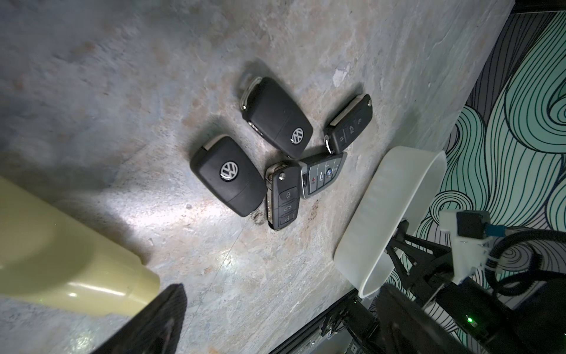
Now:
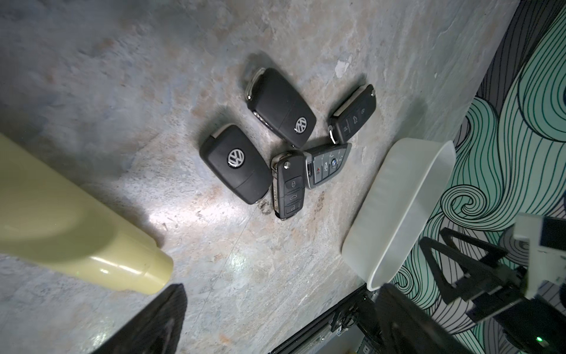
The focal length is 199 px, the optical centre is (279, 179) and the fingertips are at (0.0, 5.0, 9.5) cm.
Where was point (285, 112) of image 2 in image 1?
[281, 123]
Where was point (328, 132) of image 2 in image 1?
[324, 141]
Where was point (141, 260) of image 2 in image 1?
[124, 283]
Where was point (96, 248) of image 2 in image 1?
[72, 274]
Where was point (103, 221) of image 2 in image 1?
[80, 242]
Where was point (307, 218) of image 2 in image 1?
[301, 226]
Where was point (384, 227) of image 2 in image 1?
[377, 234]
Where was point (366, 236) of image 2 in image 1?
[358, 242]
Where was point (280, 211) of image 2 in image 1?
[274, 221]
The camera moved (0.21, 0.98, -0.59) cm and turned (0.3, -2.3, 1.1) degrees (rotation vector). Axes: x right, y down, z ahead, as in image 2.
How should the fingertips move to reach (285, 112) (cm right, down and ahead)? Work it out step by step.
Match in image 1: (281, 123)
Lens distortion: small, but non-square pixels can throw off triangulation
Depth by eye ≈ 15.1 cm
Right of the camera ≈ 0.5 cm
Down from the camera ≈ -4.8 cm
From the fingertips = (right, down, depth) − fingertips = (0.5, -4.8, 15.1) − (0.0, 5.0, 9.5) = (0.5, -9.8, 5.6) cm
If I closed now, would that point be between the fingertips? no
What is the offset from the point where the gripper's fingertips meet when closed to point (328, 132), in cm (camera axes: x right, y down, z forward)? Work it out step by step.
Match in image 1: (324, 141)
Lens distortion: small
Corrected for the turn = (324, 141) rotated by (-0.3, 2.3, -1.1) degrees = (332, 141)
Shift in y = 141 − 132 = 9 px, too small to triangulate
Depth by eye ≈ 20.4 cm
Right of the camera ≈ 5.0 cm
Down from the camera ≈ -4.6 cm
From the fingertips = (right, down, depth) − fingertips = (5.0, -4.6, 20.4) − (0.0, 5.0, 9.5) = (5.0, -9.6, 10.9) cm
If I closed now, would that point be between the fingertips? no
